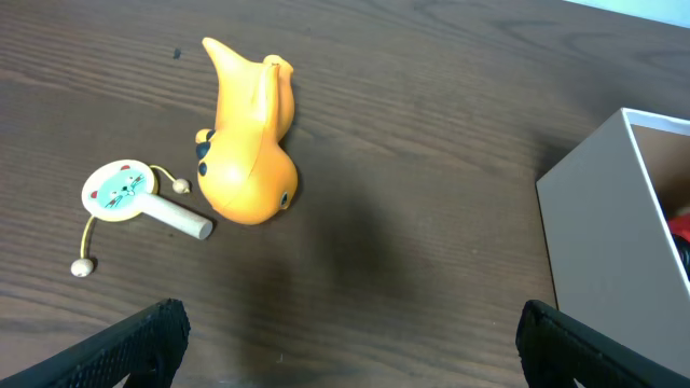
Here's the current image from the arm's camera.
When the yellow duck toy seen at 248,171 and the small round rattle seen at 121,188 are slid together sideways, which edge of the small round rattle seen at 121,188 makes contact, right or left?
right
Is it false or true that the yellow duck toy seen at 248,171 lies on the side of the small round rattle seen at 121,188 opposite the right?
false
